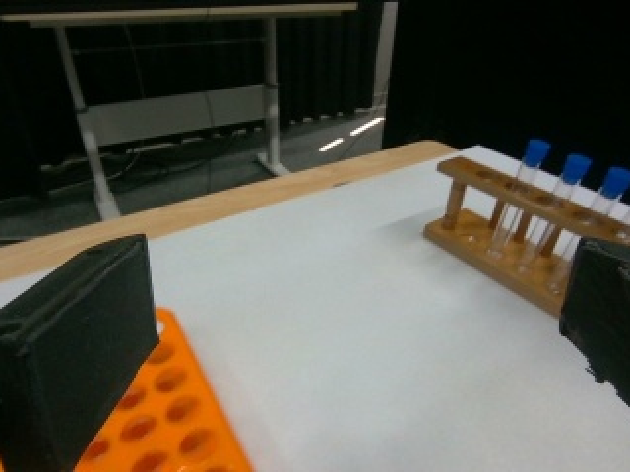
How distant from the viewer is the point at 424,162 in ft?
2.034

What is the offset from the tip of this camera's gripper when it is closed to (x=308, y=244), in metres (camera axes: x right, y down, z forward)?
(-0.017, 0.001, 0.322)

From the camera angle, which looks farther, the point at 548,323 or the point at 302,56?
the point at 302,56

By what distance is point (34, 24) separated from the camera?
1049 mm

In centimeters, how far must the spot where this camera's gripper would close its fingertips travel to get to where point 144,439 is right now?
16.1

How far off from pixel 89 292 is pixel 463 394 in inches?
11.04

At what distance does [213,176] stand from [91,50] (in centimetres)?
67.2

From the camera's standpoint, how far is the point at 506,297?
1.235 feet

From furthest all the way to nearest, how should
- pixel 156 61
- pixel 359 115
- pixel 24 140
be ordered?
pixel 359 115, pixel 156 61, pixel 24 140

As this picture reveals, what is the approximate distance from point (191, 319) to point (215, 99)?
158.4 cm

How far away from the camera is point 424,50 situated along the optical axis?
1.412 metres

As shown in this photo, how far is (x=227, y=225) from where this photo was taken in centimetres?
46.2

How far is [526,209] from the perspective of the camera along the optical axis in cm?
34.8

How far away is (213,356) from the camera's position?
1.022ft

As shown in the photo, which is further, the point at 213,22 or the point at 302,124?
the point at 302,124

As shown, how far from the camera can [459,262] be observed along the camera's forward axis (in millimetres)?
417

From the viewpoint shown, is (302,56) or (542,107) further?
(302,56)

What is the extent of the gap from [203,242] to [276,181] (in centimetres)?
19.4

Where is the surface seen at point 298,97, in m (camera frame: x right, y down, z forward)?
(-0.095, -0.791, 2.440)

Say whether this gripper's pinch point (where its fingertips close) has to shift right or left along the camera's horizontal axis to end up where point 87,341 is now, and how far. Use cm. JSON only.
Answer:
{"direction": "left", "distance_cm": 4.6}

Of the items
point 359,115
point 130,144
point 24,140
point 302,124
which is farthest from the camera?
point 359,115

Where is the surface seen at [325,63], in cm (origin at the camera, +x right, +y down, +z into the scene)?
(6.2, -97.8, 242.7)

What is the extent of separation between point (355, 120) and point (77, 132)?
5.028 ft

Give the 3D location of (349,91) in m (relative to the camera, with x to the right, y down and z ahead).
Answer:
(0.212, -0.889, 2.627)

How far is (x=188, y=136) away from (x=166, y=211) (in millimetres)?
1865

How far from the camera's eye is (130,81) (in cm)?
182.7

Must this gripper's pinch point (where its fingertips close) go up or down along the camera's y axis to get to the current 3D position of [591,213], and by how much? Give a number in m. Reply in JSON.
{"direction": "up", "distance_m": 0.025}
